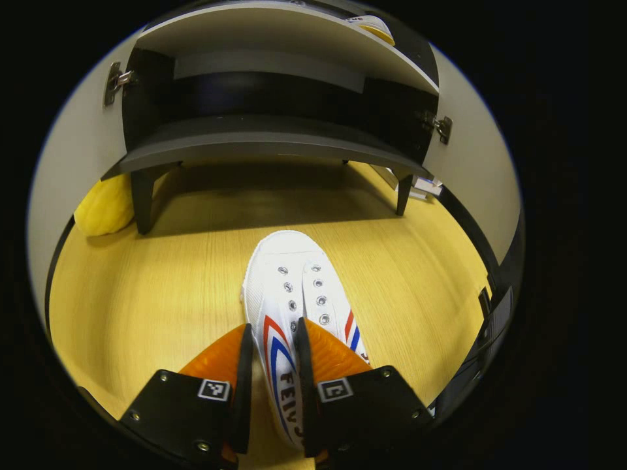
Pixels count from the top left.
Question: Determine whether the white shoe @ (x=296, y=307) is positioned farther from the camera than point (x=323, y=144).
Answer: No.

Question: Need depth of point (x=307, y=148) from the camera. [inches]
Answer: 8.2 in.

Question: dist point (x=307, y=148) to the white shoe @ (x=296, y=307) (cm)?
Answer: 17.9 cm.

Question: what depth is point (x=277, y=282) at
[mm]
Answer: 162 mm.

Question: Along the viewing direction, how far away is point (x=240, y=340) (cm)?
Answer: 10.5 cm.

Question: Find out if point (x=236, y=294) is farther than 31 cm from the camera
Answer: No.

